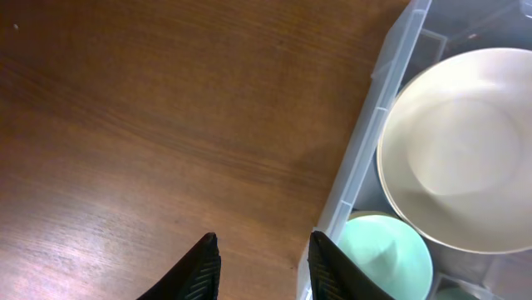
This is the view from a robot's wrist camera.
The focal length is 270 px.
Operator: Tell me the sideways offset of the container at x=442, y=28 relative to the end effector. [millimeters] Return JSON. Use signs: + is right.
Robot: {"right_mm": 213}
